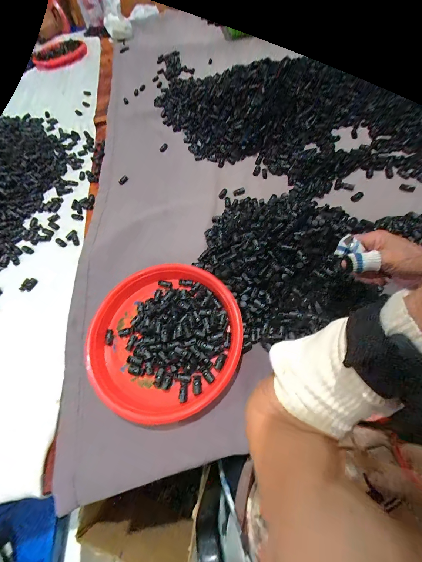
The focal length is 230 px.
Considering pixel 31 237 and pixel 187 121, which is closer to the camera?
pixel 31 237

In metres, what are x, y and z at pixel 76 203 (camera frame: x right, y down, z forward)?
(-0.340, -0.195, 0.591)

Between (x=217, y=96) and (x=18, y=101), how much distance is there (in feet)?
2.547

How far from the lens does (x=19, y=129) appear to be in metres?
0.733

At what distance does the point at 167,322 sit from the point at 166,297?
5.4 cm

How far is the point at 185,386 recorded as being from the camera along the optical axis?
14.42 inches

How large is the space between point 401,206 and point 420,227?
0.370 ft

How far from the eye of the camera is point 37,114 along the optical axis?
2.645ft

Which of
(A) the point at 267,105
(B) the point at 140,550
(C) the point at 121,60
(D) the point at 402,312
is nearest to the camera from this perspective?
(D) the point at 402,312

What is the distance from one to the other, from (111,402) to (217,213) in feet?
1.355

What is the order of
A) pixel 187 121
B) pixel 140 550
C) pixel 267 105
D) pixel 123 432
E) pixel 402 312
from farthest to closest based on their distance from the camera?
pixel 187 121, pixel 267 105, pixel 140 550, pixel 123 432, pixel 402 312

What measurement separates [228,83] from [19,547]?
1.234 metres

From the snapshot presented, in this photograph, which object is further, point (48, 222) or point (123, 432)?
point (48, 222)

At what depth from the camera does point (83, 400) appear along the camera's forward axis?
382 millimetres

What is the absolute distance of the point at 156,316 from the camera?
0.405 meters

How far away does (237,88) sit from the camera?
0.599m

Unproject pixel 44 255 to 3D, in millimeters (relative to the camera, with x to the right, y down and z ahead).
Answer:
(-374, -57, 527)

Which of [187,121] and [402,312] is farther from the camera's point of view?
[187,121]

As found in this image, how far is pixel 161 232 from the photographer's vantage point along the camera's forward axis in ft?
1.760

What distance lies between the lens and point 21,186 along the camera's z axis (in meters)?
0.618

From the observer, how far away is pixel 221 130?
0.629 metres

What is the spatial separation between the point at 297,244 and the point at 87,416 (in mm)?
455

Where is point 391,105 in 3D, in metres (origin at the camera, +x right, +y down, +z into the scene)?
(0.461, -0.451, 0.601)
